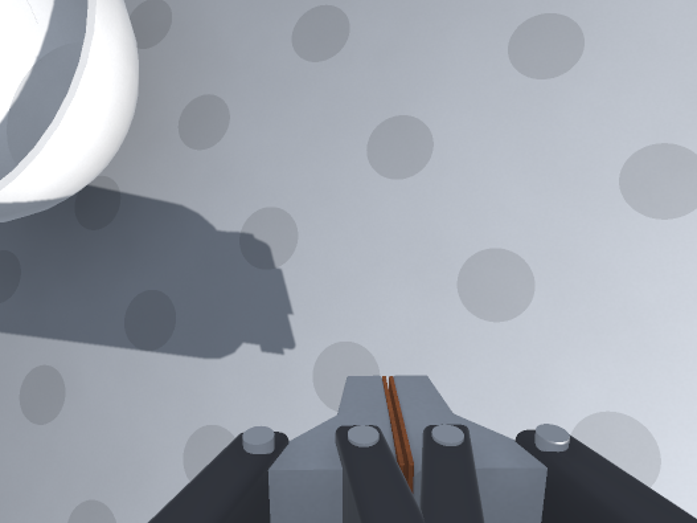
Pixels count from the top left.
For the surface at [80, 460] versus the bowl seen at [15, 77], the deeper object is the bowl seen at [15, 77].
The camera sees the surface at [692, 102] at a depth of 14 cm.
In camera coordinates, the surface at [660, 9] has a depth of 15 cm.
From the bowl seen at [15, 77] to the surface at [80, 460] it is 16 cm.
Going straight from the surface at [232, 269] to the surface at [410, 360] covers 7 cm.
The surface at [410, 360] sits 15 cm from the camera.
